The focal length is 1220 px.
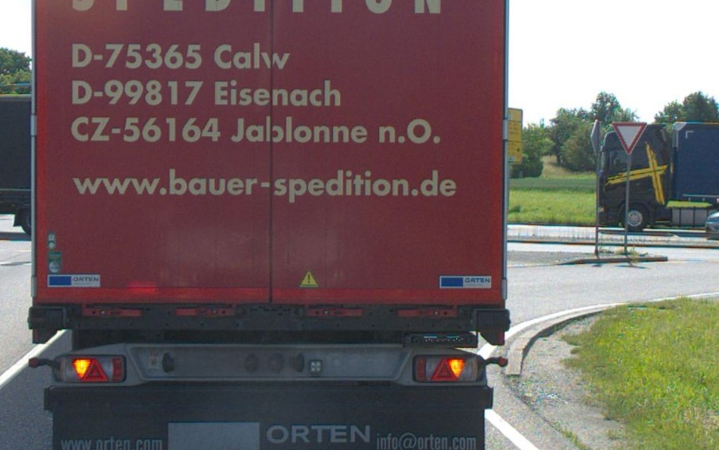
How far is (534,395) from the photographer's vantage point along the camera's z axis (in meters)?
9.96

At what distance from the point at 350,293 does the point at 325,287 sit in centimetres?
14

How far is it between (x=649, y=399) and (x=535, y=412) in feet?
3.17

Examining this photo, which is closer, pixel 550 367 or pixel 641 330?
pixel 550 367

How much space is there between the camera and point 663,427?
856 cm

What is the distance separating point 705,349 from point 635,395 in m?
4.68

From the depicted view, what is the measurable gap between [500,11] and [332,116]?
1034mm

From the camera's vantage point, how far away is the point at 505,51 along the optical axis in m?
6.55

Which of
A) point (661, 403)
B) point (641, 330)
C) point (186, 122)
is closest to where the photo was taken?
point (186, 122)

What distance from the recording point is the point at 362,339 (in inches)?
340

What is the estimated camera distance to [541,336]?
13.3m

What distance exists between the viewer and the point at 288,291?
6.47 meters

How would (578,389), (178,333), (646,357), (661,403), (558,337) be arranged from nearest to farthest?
(178,333) → (661,403) → (578,389) → (646,357) → (558,337)

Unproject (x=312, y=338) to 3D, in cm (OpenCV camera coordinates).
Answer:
(-34, 77, 874)

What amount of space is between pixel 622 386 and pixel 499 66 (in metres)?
4.42

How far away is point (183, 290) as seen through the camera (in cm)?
639

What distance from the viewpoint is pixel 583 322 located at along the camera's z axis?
15.7m

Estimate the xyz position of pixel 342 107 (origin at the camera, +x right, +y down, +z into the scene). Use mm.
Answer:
(-95, -601, 6532)

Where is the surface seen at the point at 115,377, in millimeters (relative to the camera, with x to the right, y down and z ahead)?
(-1328, 794, 6584)

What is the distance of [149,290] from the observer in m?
6.35

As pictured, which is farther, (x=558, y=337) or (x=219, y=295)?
(x=558, y=337)

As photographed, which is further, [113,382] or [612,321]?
[612,321]

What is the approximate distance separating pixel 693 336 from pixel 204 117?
32.3 feet
